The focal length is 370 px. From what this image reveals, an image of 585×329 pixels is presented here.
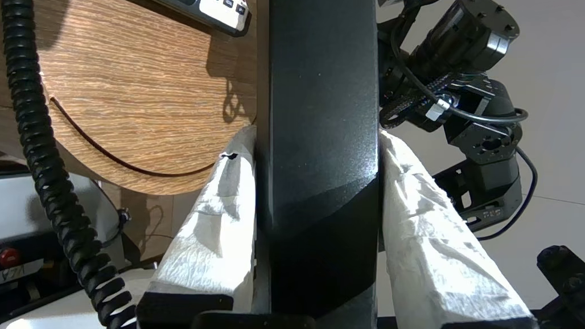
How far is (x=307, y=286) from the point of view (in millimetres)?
94

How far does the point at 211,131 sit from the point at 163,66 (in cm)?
10.4

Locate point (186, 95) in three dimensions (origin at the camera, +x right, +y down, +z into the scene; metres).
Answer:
(-0.111, -0.072, 0.385)

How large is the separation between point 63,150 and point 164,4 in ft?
0.457

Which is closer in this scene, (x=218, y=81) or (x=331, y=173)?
(x=331, y=173)

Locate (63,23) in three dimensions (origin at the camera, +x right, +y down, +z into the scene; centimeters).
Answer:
(-16.5, -10.2, 25.8)

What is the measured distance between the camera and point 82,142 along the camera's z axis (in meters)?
0.269

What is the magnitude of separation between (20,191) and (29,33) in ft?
1.609

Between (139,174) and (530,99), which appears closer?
(139,174)

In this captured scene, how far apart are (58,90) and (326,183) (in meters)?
0.255

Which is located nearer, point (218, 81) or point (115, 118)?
point (115, 118)

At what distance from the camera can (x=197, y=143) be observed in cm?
41.2

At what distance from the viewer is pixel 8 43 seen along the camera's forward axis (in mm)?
200

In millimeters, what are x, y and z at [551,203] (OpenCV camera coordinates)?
(564, 85, 824)

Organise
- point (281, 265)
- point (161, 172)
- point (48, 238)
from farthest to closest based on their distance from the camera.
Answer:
point (48, 238) > point (161, 172) > point (281, 265)

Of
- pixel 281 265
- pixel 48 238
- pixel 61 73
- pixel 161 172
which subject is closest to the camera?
pixel 281 265

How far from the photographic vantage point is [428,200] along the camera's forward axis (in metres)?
0.083

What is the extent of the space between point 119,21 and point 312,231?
0.284 m

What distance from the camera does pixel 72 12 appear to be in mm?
262

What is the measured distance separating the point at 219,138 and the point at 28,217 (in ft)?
1.352

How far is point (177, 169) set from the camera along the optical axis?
0.388m

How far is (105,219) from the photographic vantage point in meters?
0.755

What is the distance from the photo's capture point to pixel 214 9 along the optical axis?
0.333m
